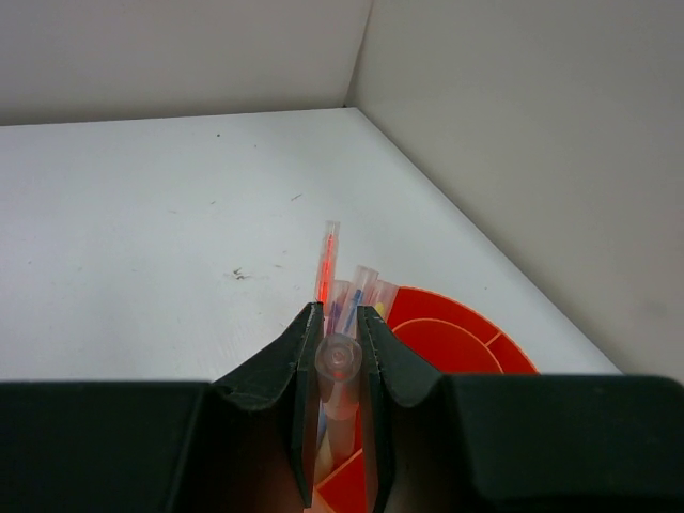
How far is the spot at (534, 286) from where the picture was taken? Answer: approx. 17.5 inches
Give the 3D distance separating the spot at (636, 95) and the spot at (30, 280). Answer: approx. 19.7 inches
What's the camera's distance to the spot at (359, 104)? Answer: approx. 26.2 inches
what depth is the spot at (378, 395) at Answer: approx. 2.9 inches
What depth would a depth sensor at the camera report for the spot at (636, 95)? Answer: approx. 13.1 inches
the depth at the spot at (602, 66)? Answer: approx. 13.8 inches
